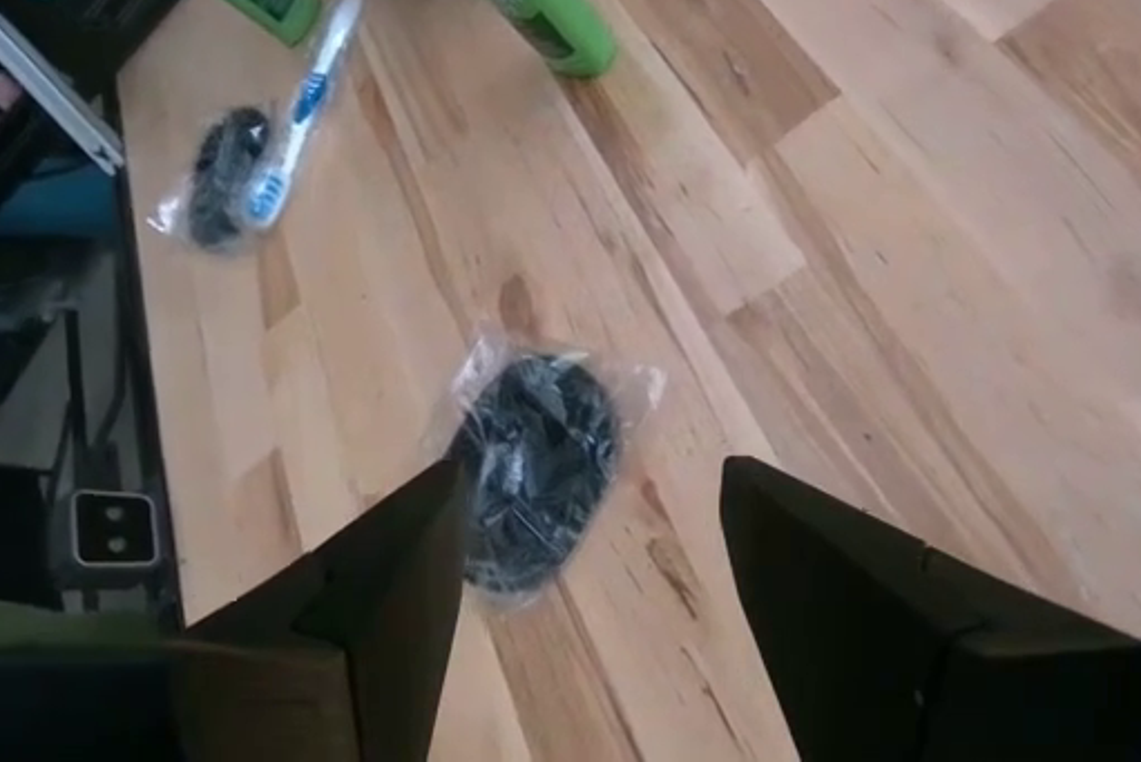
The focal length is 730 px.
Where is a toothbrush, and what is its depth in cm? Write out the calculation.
Location: (271, 179)
Opposite edges: (248, 229), (360, 3)
Span in pixels = √((360 - 248)² + (229 - 3)²) = 252 px
True span ≈ 15.6 cm
Distance from the camera = focal length · true span / span in pixels = 730 · 15.6 / 252 = 45.2 cm
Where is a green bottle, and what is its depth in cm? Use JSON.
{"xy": [579, 34], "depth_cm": 30.7}
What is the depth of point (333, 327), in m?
0.38
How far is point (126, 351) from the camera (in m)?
0.48
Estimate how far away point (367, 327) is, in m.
0.37
